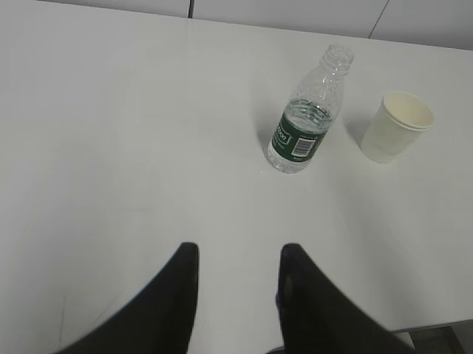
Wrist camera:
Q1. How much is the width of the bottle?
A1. 57 millimeters

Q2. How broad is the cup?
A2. 61 millimeters

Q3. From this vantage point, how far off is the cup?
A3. 458 millimeters

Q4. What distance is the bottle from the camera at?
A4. 402 millimeters

